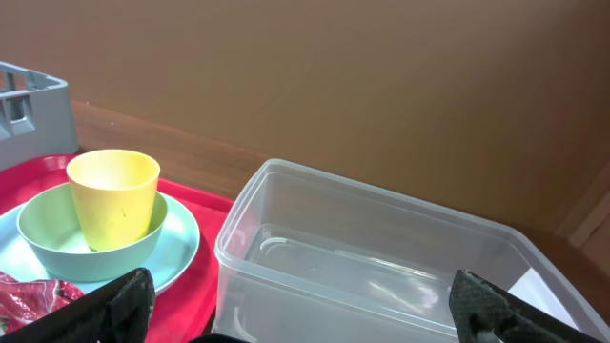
Query: After spinning the image half a turn, is the red printed snack wrapper seen at (30,299) on the left-hand side?
Result: no
Query: Which way should the yellow cup seen at (112,175) slide to reach the farther side edge of the photo, right or left?
Result: right
Query: Which side edge of the image is the plate seen at (174,252) not close to, left or right?
Result: right
